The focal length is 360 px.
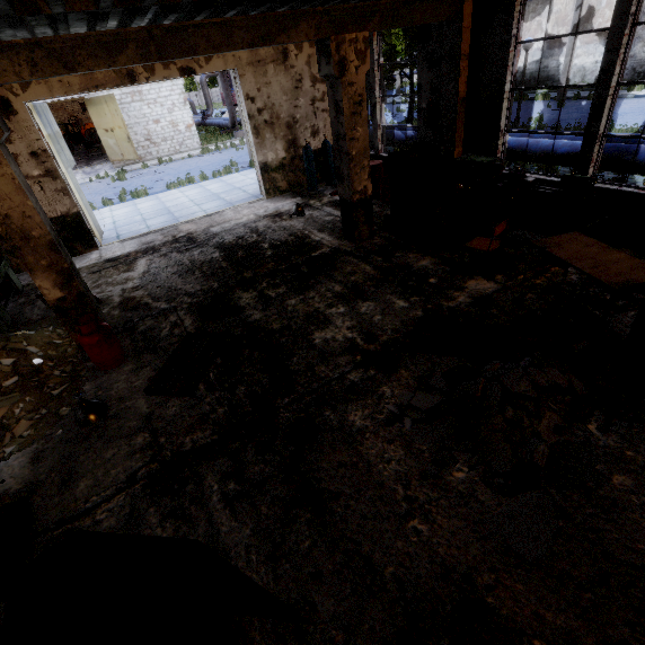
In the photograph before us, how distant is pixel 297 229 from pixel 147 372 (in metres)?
5.77

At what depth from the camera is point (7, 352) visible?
229 inches

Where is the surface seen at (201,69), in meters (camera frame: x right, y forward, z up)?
(-3.45, 10.11, 7.21)

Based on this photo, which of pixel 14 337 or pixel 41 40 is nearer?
pixel 41 40

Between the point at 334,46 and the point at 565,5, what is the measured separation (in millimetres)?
27442

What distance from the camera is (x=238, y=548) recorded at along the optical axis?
335cm

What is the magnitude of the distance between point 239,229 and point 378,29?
588 centimetres

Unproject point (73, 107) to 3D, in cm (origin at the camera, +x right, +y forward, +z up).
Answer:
(-4403, 6278, 3807)

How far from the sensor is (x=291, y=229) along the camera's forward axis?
9926 millimetres

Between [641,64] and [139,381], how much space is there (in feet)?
102

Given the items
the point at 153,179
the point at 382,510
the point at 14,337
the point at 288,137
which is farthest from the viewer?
the point at 153,179

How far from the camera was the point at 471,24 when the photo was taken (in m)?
7.39

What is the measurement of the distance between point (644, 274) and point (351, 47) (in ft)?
19.4

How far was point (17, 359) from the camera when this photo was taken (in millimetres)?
5801

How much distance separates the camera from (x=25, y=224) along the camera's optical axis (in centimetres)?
525

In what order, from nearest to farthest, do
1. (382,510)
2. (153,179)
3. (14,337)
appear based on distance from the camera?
(382,510) → (14,337) → (153,179)

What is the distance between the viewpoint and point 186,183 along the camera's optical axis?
56.5 feet

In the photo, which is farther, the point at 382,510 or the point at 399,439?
the point at 399,439

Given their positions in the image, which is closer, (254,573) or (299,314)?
(254,573)

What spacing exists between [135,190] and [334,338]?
48.6 feet

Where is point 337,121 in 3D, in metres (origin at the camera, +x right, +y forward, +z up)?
(0.30, 7.19, 4.05)

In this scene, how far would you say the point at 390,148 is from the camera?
57.0ft

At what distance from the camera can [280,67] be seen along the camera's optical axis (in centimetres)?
1110
